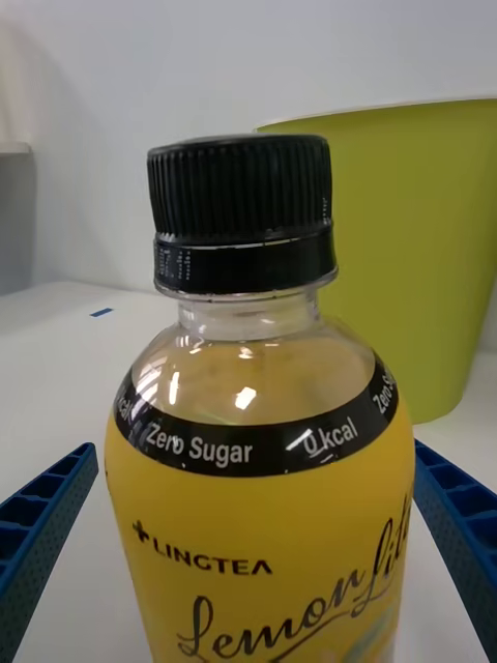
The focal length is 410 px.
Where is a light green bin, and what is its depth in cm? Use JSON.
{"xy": [414, 214], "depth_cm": 25.0}
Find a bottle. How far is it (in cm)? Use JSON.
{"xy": [254, 470], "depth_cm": 8.0}
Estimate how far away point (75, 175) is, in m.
0.708
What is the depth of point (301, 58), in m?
0.422
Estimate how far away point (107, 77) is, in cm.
59.0
